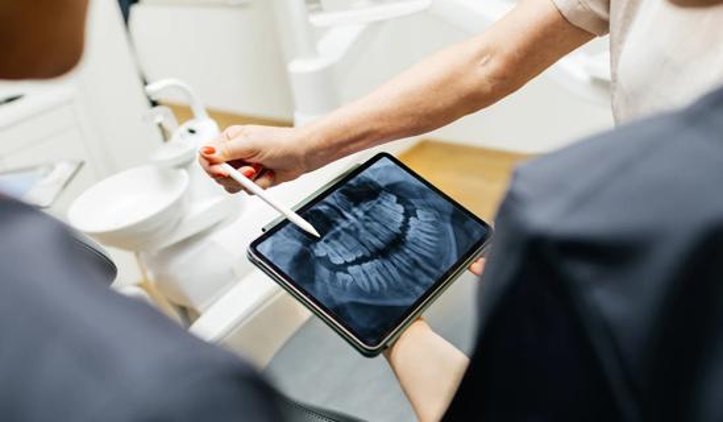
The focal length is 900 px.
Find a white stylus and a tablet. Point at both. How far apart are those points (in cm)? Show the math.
White stylus: at (269, 199), depth ≈ 107.9 cm
Tablet: at (372, 251), depth ≈ 109.1 cm
Offset in the image plane ≈ 13.9 cm
Depth offset = 109.1 - 107.9 = 1.2 cm
Distance = √(offset in the image plane² + depth offset²) = √(13.9² + 1.2²) = 14.0 cm
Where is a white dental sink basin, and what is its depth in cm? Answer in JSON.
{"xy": [132, 206], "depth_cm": 153.5}
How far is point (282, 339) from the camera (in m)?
1.34
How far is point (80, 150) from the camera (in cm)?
191.7
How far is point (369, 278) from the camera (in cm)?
106.5
